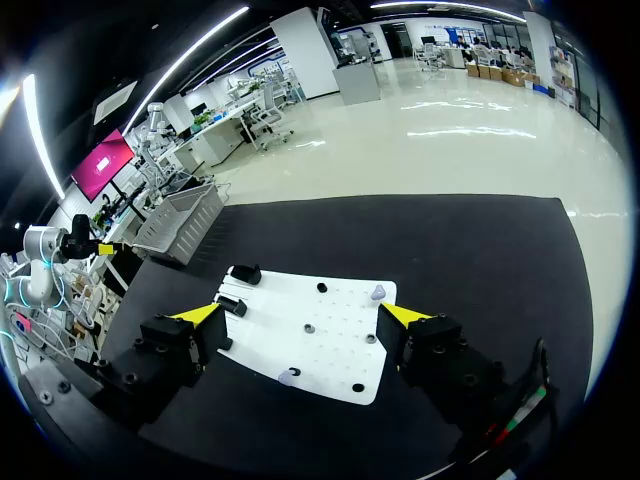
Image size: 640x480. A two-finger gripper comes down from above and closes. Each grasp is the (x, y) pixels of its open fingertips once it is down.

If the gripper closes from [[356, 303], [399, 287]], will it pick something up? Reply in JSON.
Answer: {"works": true}

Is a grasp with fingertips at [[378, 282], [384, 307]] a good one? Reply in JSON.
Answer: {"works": true}

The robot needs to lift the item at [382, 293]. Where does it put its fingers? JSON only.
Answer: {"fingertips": [[375, 283], [381, 307]]}

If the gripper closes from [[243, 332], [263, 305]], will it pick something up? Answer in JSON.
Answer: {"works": false, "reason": "misses"}

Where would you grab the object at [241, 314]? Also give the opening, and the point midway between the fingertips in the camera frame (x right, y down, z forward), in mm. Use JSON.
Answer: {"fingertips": [[235, 323], [254, 298]], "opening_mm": 51, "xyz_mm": [-97, 119, 299]}

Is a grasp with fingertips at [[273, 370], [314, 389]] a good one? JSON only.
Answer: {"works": true}

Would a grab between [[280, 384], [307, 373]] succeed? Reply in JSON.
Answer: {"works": true}

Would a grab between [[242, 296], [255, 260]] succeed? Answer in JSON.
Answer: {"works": true}

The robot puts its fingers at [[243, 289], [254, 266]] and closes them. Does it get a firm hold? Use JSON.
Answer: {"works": true}

